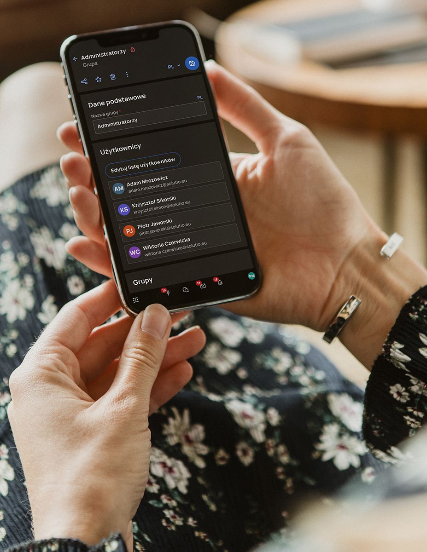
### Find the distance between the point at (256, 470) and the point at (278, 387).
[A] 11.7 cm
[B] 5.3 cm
[B] 5.3 cm

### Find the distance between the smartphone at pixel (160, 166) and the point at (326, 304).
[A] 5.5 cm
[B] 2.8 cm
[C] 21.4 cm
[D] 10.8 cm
[D] 10.8 cm

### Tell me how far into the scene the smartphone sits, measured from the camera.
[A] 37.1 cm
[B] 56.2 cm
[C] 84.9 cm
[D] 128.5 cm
[A] 37.1 cm

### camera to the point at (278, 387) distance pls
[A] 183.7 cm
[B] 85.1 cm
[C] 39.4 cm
[C] 39.4 cm

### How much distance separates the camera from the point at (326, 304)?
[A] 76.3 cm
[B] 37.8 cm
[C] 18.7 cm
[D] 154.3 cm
[B] 37.8 cm

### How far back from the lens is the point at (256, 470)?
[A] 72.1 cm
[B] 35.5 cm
[B] 35.5 cm

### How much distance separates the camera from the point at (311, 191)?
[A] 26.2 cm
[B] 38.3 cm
[B] 38.3 cm

